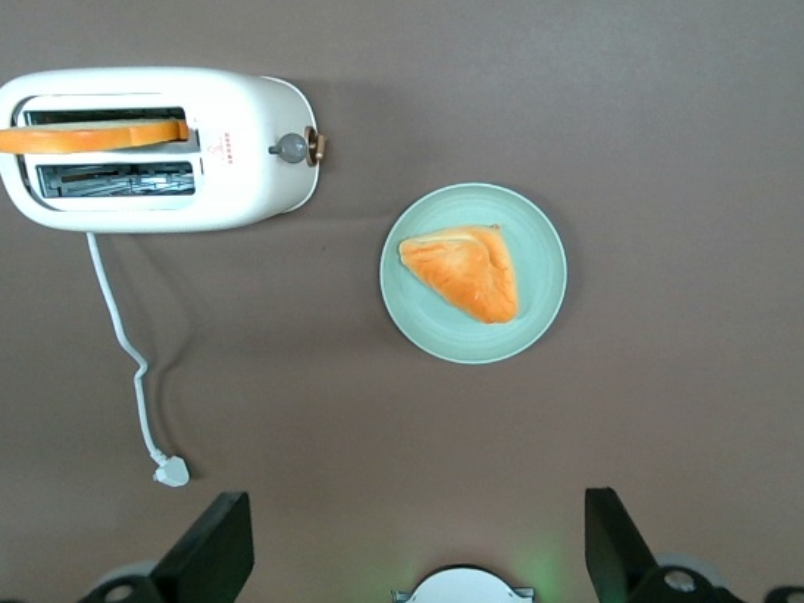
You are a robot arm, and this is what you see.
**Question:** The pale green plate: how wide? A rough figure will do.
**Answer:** 20 centimeters

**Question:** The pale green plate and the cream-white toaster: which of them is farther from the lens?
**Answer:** the pale green plate

